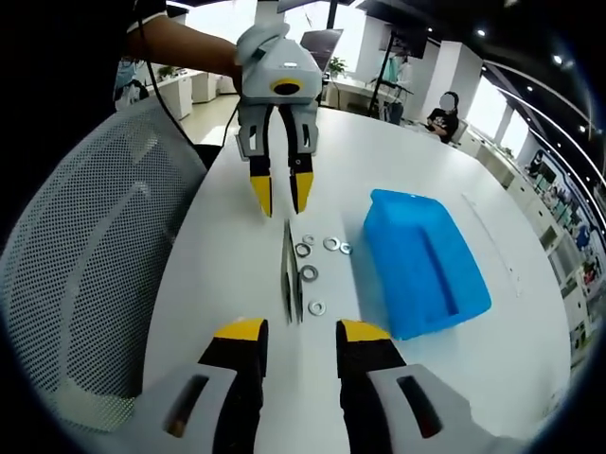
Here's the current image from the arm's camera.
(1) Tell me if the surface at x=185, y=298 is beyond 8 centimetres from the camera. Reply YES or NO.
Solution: YES.
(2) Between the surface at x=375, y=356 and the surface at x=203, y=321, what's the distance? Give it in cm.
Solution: 14.7 centimetres.
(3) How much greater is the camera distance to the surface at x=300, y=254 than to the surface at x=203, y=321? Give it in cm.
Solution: 6.4 centimetres.
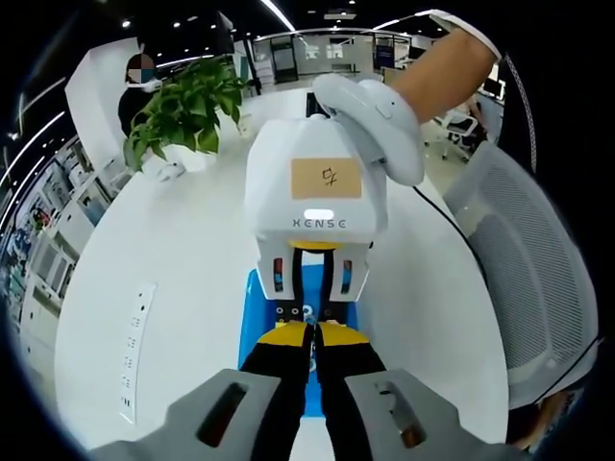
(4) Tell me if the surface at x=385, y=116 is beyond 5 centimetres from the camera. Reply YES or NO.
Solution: YES.
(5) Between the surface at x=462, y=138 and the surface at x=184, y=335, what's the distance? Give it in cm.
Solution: 275.1 centimetres.
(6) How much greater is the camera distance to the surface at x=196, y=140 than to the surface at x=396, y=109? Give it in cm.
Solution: 36.5 centimetres.
